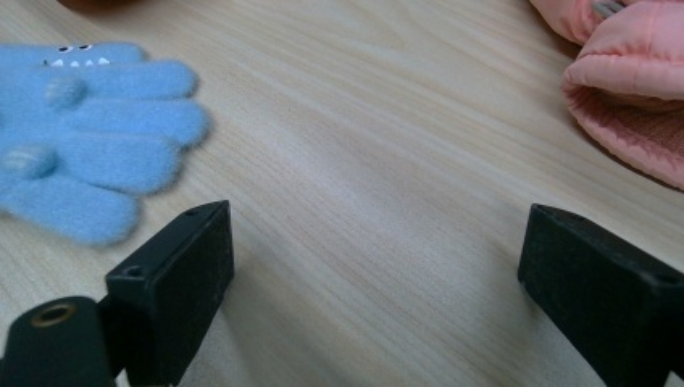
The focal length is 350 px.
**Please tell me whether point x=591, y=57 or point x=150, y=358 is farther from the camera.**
Farther: point x=591, y=57

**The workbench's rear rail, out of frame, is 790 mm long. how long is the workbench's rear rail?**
The rear rail is 790 mm long.

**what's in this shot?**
A wrist camera view of a light wood-grain surface between two black gripper fingers, with a fuzzy blue glove on the left and a pink padded fabric item at the upper right.

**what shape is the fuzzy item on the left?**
Hand-shaped, with separate fingers

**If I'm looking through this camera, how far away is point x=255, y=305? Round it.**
4 inches.

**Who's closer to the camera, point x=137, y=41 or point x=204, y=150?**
Point x=204, y=150, by the look of it.

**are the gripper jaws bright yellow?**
No, they're black

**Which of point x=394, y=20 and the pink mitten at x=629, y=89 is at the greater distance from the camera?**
I think point x=394, y=20.

